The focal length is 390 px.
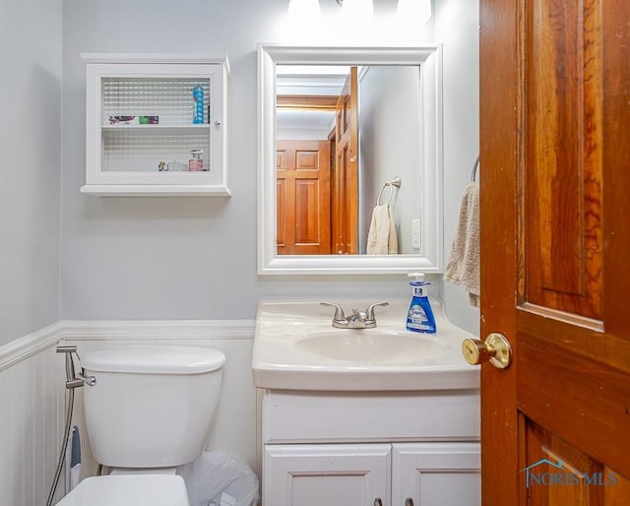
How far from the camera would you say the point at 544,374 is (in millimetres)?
548

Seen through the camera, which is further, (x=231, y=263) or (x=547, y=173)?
(x=231, y=263)

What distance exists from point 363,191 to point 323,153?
7.9 inches

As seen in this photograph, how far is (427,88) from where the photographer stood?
4.66 ft

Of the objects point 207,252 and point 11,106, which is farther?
point 207,252

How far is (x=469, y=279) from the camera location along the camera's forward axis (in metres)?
1.05

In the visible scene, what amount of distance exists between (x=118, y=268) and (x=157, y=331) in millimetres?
268

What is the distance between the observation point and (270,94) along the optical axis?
4.60 ft

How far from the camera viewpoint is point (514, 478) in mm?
608

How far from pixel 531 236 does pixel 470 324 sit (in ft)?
2.32

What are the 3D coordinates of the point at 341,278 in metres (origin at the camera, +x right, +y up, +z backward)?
(0.10, -0.09, -1.45)

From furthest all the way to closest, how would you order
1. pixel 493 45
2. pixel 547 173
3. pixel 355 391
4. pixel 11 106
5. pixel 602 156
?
1. pixel 11 106
2. pixel 355 391
3. pixel 493 45
4. pixel 547 173
5. pixel 602 156

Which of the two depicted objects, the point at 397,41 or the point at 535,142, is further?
the point at 397,41

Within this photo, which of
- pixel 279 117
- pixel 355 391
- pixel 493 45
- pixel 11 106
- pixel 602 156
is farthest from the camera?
pixel 279 117

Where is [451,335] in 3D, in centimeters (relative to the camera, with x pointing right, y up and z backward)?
(43, -26, -124)

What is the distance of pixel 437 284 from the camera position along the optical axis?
146 cm

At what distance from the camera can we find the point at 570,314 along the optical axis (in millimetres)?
511

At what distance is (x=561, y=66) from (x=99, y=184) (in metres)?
1.29

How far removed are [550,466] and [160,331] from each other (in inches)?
48.6

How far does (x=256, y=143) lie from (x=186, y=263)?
503 mm

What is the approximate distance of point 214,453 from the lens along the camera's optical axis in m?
1.40

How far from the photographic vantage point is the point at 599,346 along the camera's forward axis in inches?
18.0

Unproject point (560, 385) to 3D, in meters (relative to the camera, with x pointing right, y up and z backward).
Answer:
(0.32, -0.17, -0.52)
